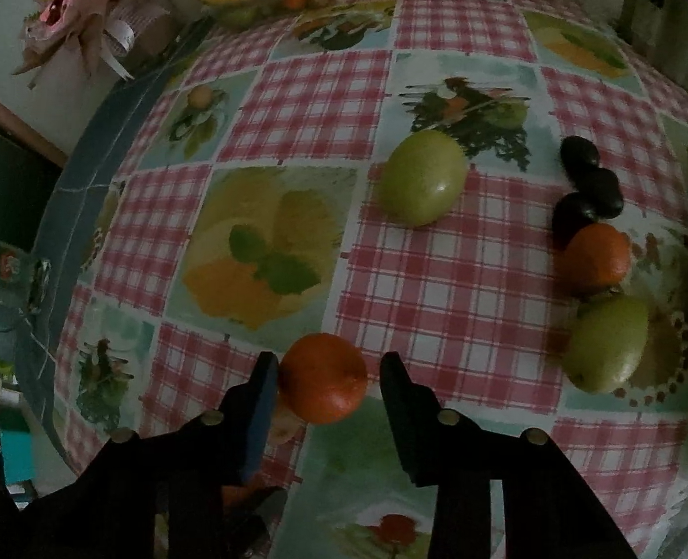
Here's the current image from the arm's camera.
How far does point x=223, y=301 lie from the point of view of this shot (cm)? 17.8
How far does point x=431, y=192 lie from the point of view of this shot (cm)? 13.1
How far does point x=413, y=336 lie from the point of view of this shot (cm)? 14.4
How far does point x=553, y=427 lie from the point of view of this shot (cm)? 11.2
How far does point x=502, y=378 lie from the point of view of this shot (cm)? 12.7
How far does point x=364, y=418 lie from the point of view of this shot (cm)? 13.8
